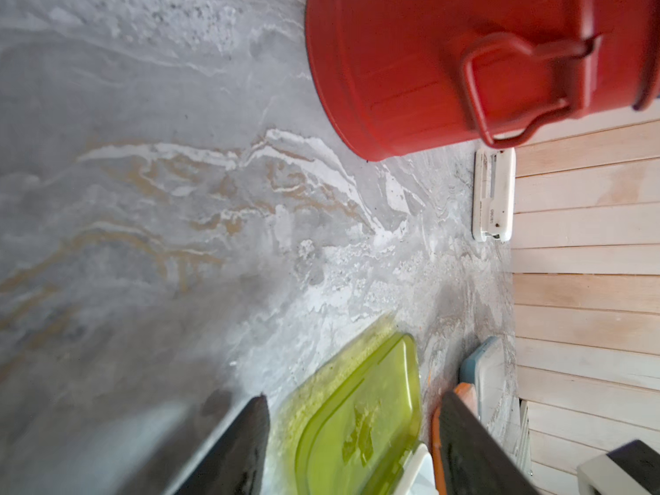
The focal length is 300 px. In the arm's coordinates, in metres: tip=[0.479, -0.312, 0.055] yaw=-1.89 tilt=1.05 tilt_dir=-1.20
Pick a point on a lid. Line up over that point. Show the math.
Lid: pixel (362, 430)
Going straight down, the gripper lands at: (284, 382)
Error right in the picture: about 0.054 m
Error up in the picture: about -0.037 m
Picture right, in the arm's axes = (cos(yaw), sin(yaw)) = (cos(-1.89), sin(-1.89)) = (-0.314, -0.949)
Picture up, in the arm's axes = (-sin(yaw), cos(yaw)) = (0.949, -0.314)
Move = error right * picture right + error up * picture up = 0.054 * (-0.314, -0.949) + (-0.037) * (0.949, -0.314) = (-0.052, -0.040) m
New position = tip + move = (0.479, -0.312) + (-0.052, -0.040) = (0.427, -0.352) m
Length of the move = sqrt((-0.052)^2 + (-0.040)^2) = 0.066 m
Lined up before the move (within 0.02 m)? 0.066 >= 0.02, so no
